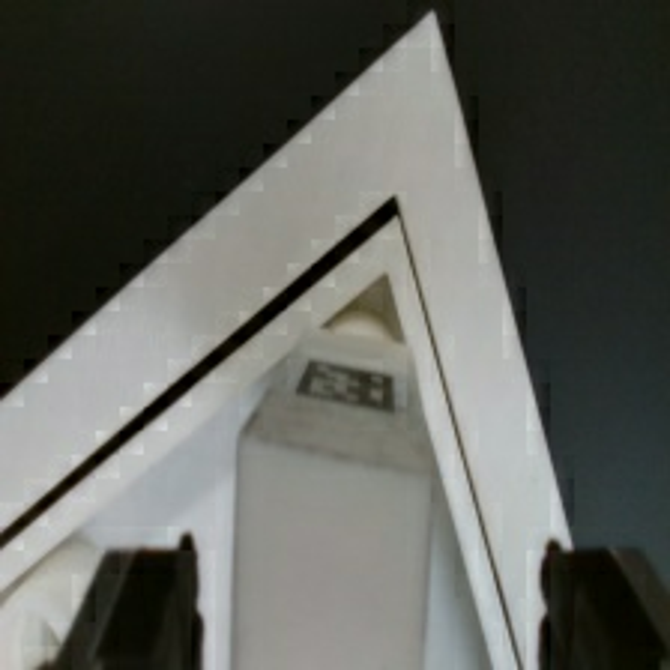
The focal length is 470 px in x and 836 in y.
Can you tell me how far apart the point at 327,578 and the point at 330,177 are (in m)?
0.072

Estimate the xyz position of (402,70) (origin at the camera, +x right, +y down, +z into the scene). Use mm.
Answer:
(16, -38, 124)

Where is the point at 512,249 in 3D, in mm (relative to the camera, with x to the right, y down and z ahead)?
(55, -14, 152)

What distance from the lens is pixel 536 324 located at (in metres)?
0.153

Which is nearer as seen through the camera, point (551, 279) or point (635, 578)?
point (635, 578)

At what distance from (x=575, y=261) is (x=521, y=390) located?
1.62 inches

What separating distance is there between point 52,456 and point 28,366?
0.043 m

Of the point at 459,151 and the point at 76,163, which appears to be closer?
the point at 459,151

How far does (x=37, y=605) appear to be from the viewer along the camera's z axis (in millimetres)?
152

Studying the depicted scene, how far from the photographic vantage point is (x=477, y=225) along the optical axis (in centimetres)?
12.5

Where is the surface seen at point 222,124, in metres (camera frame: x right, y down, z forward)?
(-0.039, -0.038, 0.157)

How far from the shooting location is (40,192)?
0.165 m

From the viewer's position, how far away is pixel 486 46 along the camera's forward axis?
0.148 m

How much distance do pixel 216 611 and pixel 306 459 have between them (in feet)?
0.368

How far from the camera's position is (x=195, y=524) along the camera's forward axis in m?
0.163

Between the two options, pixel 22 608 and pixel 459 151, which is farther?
pixel 22 608

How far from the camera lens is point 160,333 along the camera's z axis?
13.4 centimetres

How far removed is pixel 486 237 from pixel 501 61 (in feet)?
0.138

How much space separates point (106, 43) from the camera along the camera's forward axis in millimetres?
159

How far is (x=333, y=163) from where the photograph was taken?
4.99 inches

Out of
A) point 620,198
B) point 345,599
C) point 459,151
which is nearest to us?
point 345,599

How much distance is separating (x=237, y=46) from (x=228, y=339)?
57 millimetres

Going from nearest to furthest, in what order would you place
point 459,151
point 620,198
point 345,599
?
point 345,599
point 459,151
point 620,198
